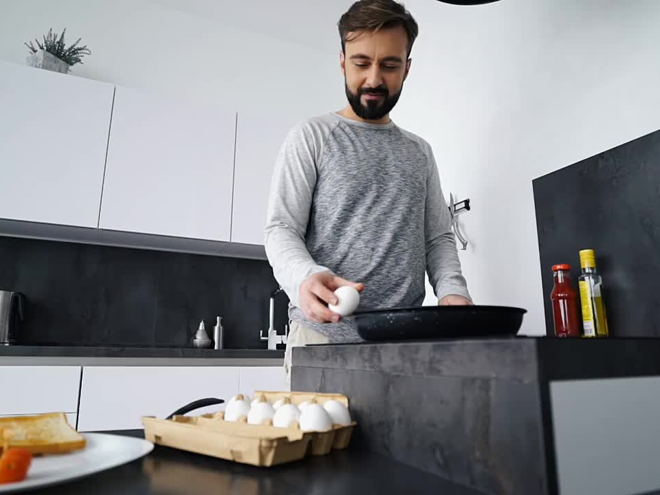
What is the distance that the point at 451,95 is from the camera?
2386 mm

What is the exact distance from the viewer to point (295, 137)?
1267 mm

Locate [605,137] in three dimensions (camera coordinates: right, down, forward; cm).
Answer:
(87, -35, 151)

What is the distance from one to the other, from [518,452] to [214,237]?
79.4 inches

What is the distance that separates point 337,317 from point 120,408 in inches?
56.9

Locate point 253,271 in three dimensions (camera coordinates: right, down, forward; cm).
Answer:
(-44, 14, 270)

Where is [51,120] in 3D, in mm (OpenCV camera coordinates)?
(-1225, -557, 2068)

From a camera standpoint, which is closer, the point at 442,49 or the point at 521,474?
the point at 521,474

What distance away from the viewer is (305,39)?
302 cm

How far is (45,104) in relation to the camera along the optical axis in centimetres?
207

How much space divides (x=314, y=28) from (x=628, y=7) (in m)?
1.87

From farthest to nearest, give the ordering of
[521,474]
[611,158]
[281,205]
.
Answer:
[611,158]
[281,205]
[521,474]

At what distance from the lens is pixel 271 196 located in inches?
47.4

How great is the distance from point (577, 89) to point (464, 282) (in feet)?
2.94

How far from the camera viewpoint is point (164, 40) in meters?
2.68

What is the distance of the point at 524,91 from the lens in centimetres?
187

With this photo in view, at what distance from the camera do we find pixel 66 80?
6.95ft

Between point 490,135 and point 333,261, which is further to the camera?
point 490,135

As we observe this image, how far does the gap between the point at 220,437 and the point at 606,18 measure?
172cm

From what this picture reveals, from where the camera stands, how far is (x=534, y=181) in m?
1.75

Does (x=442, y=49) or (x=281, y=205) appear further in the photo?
(x=442, y=49)

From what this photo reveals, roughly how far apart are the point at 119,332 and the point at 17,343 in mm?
433

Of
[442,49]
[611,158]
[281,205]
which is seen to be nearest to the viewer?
[281,205]
